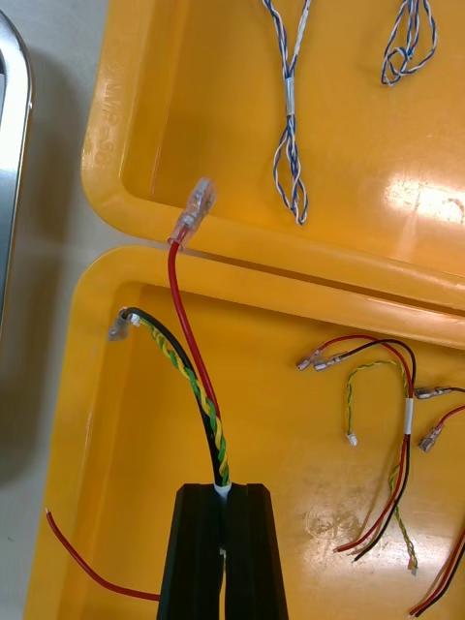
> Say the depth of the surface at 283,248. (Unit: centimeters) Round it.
It's 16 centimeters away.
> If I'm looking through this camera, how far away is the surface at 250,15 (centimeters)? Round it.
20 centimeters from the camera.
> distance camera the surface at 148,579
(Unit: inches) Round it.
Approximately 10 inches.
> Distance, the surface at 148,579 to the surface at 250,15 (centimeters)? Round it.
Approximately 35 centimeters.
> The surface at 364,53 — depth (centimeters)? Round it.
Its depth is about 21 centimeters.
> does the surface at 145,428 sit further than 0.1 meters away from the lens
yes
